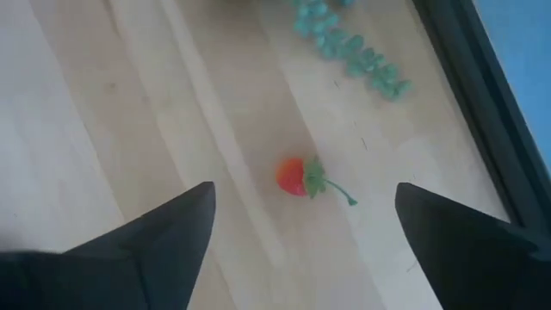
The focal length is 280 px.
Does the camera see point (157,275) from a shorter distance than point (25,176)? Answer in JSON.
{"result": true}
